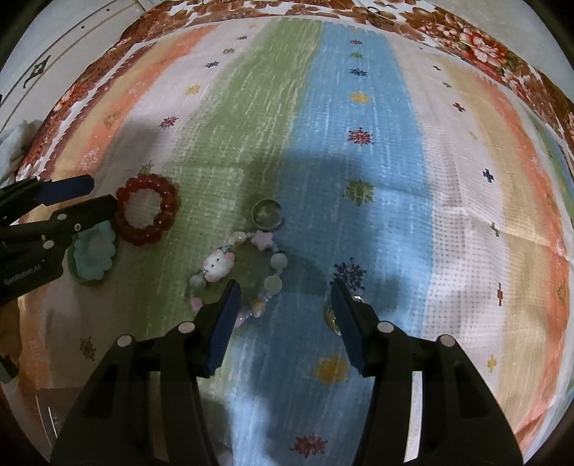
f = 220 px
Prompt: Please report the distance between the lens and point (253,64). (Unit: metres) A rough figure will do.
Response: 0.22 metres

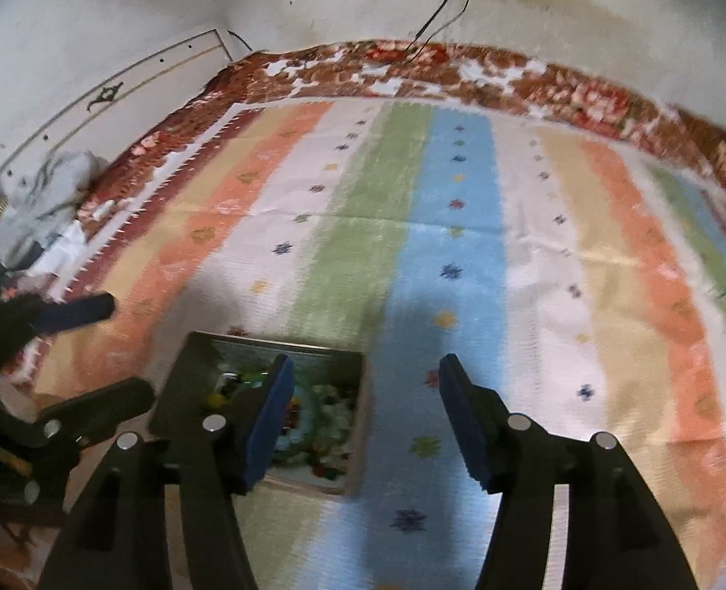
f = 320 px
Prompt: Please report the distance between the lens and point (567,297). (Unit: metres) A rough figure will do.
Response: 0.28 metres

